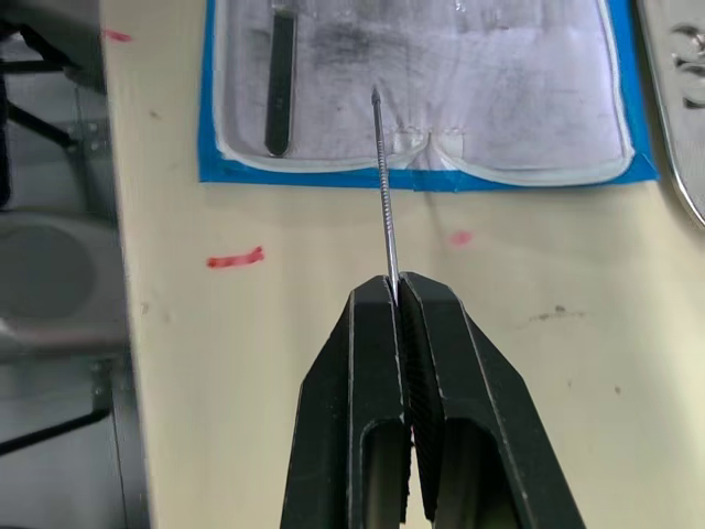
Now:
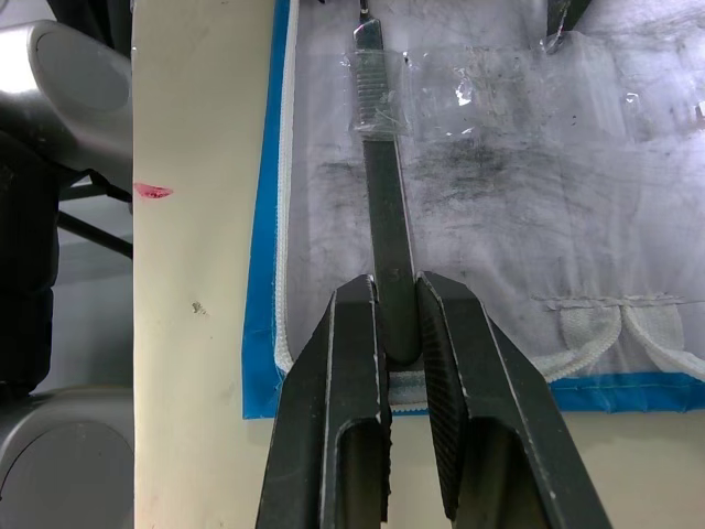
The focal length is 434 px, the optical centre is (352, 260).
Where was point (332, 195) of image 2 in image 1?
[254, 51]
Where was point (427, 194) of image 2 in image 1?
[319, 58]
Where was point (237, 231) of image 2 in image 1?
[189, 73]
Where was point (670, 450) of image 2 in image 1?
[448, 215]
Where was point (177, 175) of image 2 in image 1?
[142, 29]
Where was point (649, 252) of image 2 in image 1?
[453, 103]
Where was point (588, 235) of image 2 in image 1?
[418, 90]
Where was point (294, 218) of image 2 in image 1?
[229, 65]
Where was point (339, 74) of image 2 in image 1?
out of view
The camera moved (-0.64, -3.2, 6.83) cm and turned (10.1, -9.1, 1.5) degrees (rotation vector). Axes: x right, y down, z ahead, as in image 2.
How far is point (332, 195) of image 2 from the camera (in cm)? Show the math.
Same point in image 1: (254, 51)
Lens distortion: small
Without the rotation = (254, 51) rotated by (-10.1, 9.1, -1.5) degrees = (325, 144)
Parallax in y = 144 − 195 = -51 px
Pixels from centre = 144 − 260 = -116 px
Depth = (focal length × move down − pixels from centre × move ahead) / parallax = (434 × (-3.2) − (-116) × 6.83) / (-51) = (-1388.8 − (-792.28)) / (-51) = -596.52 / (-51) = 11.7 cm
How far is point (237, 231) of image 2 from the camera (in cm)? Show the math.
Same point in image 1: (189, 73)
Lens distortion: small
Without the rotation = (189, 73) rotated by (-10.1, 9.1, -1.5) degrees = (267, 167)
Parallax in y = 167 − 231 = -64 px
Pixels from centre = 167 − 260 = -93 px
Depth = (focal length × move down − pixels from centre × move ahead) / parallax = (434 × (-3.2) − (-93) × 6.83) / (-64) = (-1388.8 − (-635.19)) / (-64) = -753.61 / (-64) = 11.8 cm
